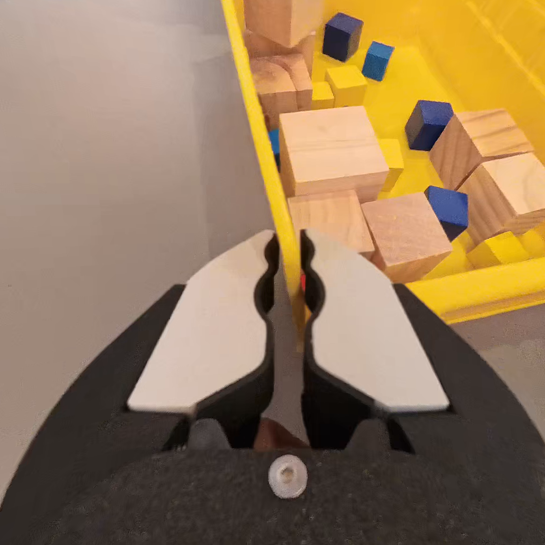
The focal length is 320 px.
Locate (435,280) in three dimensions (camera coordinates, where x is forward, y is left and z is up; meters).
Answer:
(0.135, -0.072, -0.003)

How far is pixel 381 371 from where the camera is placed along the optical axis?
6.9cm

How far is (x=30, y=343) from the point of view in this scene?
0.180 m

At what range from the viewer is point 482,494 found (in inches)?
1.85

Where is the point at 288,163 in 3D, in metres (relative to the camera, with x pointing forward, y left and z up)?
(0.169, -0.010, 0.060)

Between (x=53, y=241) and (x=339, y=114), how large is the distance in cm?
18.9

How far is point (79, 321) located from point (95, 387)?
0.437 feet

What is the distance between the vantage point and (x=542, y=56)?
18.9 centimetres

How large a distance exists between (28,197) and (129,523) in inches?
9.24

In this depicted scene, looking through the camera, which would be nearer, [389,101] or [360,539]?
[360,539]

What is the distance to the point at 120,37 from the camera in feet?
0.942

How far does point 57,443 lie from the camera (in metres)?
0.062

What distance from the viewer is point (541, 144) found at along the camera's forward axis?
0.197 metres

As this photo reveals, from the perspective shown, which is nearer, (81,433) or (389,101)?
(81,433)

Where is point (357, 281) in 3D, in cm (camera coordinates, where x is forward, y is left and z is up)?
(9.4, -2.6, -0.2)

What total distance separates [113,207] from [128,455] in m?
0.190

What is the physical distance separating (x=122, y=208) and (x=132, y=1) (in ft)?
0.824

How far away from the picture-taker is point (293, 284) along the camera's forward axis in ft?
0.381

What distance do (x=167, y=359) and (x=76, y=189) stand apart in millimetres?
195

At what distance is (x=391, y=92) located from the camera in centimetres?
26.0
